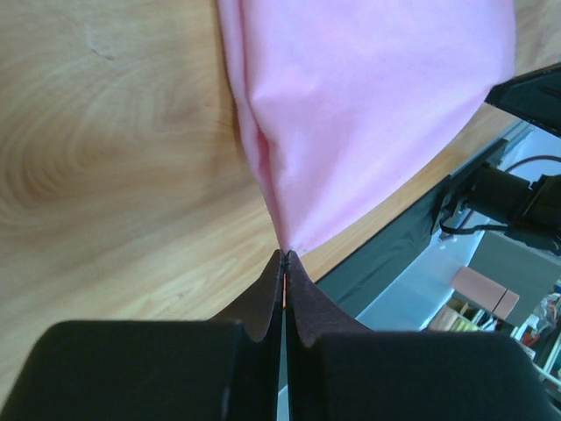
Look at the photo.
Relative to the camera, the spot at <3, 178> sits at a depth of 0.097 m.
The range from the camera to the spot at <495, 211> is 0.429 m.
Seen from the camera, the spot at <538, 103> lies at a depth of 0.253 m.
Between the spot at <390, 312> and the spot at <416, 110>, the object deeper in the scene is the spot at <390, 312>.
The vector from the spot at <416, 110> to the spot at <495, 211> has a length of 0.308 m.
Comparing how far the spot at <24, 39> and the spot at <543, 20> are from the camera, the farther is the spot at <543, 20>.
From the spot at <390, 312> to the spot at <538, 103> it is 0.348 m.
